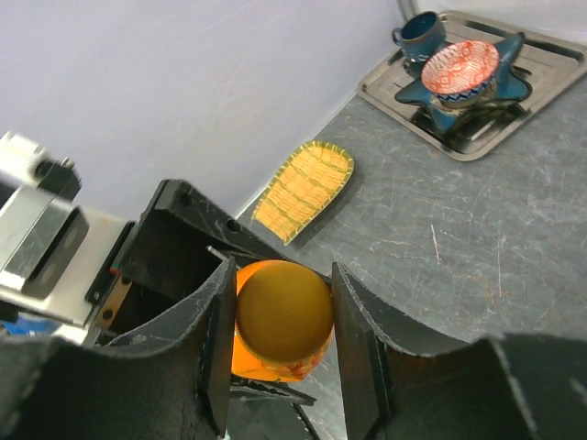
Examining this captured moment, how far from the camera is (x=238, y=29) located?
2.179ft

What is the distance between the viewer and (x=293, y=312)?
5.23 inches

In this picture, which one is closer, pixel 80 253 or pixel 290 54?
pixel 80 253

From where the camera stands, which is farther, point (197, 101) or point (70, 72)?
point (197, 101)

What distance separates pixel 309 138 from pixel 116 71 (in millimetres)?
403

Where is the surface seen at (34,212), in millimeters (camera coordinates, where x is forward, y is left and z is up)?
(147, 106, 4)

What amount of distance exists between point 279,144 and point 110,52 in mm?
387

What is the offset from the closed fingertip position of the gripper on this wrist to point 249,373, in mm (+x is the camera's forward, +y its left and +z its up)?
(22, 18, -53)

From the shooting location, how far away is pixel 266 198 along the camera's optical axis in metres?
0.741

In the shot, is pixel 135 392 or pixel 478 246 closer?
pixel 135 392

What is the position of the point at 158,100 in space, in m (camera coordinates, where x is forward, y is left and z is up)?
(0.655, 0.245, 0.221)

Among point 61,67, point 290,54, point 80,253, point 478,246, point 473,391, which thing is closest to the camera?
point 473,391

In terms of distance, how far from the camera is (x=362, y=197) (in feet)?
2.119

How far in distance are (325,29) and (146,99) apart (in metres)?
0.396

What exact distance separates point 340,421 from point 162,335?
1.593 feet

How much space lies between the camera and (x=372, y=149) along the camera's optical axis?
27.06 inches

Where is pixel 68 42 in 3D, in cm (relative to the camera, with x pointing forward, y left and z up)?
(54.4, 34.2, 27.3)

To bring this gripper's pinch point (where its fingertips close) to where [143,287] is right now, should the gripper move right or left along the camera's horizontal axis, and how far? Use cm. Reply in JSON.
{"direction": "left", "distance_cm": 8.2}

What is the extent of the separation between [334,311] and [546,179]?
0.509m

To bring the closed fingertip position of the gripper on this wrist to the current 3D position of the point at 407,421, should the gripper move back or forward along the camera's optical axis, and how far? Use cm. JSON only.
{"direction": "back", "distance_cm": 9.2}

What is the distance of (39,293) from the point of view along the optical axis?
0.521 feet

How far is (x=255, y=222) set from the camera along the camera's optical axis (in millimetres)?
766

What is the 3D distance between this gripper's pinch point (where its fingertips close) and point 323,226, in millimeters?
516

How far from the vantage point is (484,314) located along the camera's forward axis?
1.495 feet

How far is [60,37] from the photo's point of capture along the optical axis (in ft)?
1.759

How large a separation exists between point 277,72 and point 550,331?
64.3 cm

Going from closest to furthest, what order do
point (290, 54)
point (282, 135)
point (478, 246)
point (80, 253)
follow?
point (80, 253) < point (478, 246) < point (290, 54) < point (282, 135)
